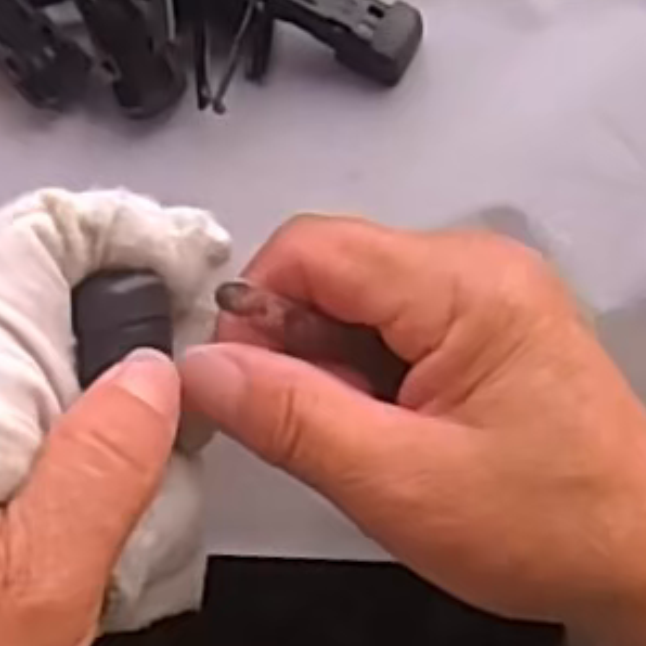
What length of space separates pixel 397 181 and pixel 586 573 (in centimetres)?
14.5

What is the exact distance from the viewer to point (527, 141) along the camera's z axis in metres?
0.36

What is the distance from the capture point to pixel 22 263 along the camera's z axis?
25.3cm

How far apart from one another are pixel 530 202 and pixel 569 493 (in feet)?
0.41

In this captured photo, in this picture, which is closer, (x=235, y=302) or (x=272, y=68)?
(x=235, y=302)

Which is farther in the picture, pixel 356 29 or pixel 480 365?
pixel 356 29

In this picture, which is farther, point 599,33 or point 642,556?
point 599,33

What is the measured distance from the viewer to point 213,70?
360 mm

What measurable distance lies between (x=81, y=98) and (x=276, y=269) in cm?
13.7

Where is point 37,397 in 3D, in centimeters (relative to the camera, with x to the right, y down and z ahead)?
(-5.5, 1.4, 24.7)

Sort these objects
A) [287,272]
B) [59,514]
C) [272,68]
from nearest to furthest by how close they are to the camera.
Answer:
[59,514] → [287,272] → [272,68]

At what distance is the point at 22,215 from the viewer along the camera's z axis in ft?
0.84

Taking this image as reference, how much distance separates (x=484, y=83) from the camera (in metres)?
0.37

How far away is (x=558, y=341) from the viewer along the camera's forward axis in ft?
0.82

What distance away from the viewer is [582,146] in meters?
0.35

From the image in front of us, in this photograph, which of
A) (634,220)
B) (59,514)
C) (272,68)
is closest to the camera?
(59,514)

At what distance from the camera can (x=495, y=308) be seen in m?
0.25

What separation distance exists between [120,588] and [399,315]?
7.8cm

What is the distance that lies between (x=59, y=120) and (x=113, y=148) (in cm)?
2.0

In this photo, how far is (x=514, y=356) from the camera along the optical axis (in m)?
0.24

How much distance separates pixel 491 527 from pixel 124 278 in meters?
0.09

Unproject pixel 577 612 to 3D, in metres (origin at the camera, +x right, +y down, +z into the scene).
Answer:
(0.051, 0.058, 0.250)

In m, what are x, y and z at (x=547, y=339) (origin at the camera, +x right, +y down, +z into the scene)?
(0.044, 0.003, 0.248)
